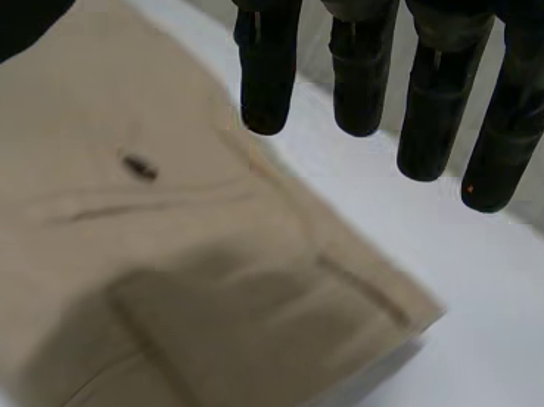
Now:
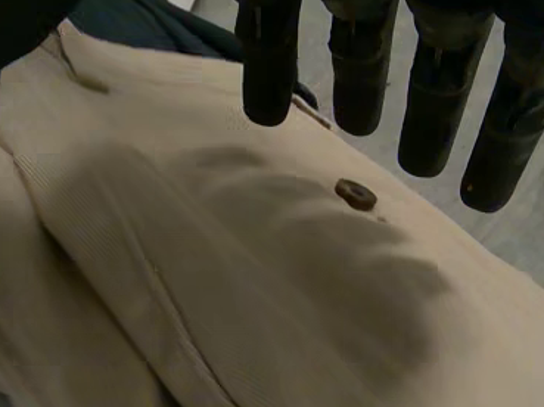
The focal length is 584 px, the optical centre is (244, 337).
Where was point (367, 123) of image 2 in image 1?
on the gripper
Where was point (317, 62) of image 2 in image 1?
out of view
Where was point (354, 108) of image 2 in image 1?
on the gripper
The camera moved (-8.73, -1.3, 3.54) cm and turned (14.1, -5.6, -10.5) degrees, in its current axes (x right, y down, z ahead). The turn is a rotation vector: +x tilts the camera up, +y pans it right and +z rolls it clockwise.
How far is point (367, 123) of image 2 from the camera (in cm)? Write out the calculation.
Same point in image 1: it moves with the camera, so can't triangulate
Depth: about 15.5 cm
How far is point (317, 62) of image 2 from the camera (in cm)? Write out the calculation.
Same point in image 1: out of view, so can't triangulate
Depth: about 76.8 cm
